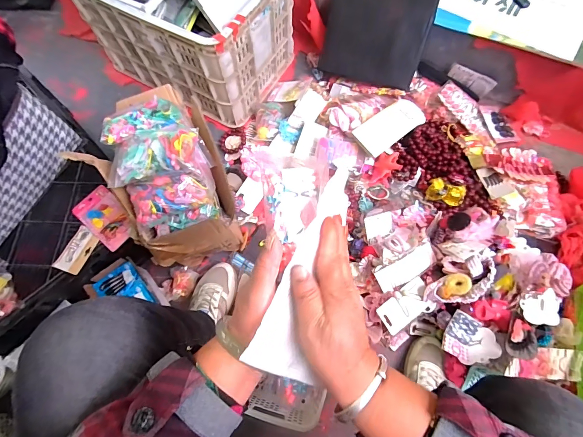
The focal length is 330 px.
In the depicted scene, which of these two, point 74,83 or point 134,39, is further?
point 74,83

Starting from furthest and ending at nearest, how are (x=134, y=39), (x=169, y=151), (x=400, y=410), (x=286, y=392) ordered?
(x=134, y=39)
(x=169, y=151)
(x=286, y=392)
(x=400, y=410)

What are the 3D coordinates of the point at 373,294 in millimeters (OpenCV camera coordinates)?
(193, 179, 772)

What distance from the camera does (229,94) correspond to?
33.14 inches

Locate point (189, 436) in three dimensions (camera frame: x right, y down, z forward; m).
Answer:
(-0.084, 0.178, 0.268)

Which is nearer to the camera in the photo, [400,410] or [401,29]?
[400,410]

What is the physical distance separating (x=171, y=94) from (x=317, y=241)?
0.571 metres

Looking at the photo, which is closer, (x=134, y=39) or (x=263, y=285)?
(x=263, y=285)

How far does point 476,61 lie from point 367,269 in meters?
0.669

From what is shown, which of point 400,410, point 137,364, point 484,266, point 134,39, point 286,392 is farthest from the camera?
point 134,39

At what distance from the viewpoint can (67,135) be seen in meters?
0.674

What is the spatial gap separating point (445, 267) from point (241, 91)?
66.4 centimetres

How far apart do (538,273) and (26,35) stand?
1550 mm

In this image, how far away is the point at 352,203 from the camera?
87.6 cm

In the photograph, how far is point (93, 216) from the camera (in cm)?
65.3

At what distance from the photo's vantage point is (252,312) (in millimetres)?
276

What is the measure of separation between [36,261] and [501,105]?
1.267 meters

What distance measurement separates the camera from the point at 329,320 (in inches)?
10.60

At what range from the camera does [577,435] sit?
296mm

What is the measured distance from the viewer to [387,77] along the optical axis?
0.956 meters

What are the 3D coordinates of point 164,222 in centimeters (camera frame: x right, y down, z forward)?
(-23.1, 0.8, 59.5)

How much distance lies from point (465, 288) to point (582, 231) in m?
0.375

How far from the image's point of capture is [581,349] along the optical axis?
71.5cm
